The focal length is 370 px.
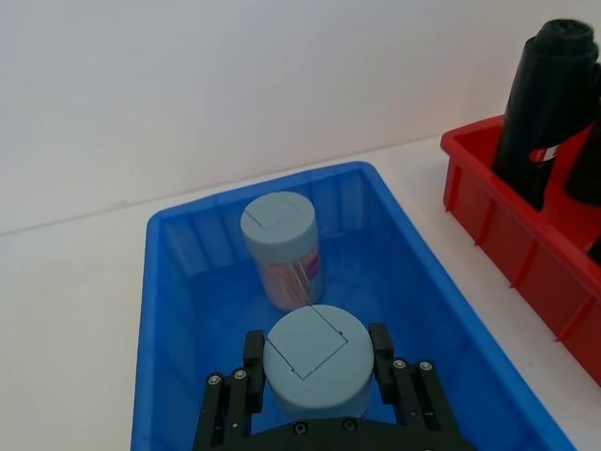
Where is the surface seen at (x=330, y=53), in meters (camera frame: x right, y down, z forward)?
(0.025, -0.154, 0.339)

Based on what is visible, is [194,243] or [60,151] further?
[60,151]

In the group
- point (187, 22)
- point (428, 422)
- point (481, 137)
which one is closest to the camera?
point (428, 422)

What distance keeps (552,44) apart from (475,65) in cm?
19.8

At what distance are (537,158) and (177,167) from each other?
1.027ft

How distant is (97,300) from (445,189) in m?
0.320

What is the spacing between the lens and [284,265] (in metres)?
0.230

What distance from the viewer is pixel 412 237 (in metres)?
0.229

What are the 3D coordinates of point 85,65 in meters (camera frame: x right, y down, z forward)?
(-0.175, -0.125, 0.295)

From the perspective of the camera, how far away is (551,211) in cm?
32.4

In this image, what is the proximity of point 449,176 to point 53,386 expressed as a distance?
13.70 inches

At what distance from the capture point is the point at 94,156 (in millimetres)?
346

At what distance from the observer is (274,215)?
23.1 cm

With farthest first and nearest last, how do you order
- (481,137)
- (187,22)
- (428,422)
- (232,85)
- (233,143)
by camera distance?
(233,143) > (232,85) > (481,137) > (187,22) > (428,422)

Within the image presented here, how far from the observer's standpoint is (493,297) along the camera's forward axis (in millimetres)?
274

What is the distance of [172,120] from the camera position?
34.4 cm

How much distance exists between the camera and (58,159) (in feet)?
1.114

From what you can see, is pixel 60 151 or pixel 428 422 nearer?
pixel 428 422

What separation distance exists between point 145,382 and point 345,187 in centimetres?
19.5

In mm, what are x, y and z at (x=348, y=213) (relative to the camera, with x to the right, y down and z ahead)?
(39, -6, 316)

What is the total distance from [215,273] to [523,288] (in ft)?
0.779

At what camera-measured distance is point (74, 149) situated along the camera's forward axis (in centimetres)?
33.8

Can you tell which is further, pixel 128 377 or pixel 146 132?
pixel 146 132
